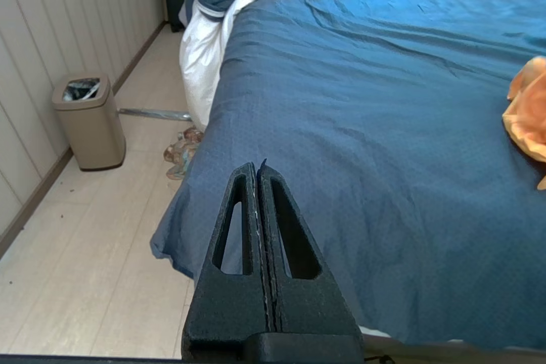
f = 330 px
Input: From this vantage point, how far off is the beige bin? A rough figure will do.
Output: about 102 centimeters
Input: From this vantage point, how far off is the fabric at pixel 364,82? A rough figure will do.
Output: about 50 centimeters
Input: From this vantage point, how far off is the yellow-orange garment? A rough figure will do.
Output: about 39 centimeters
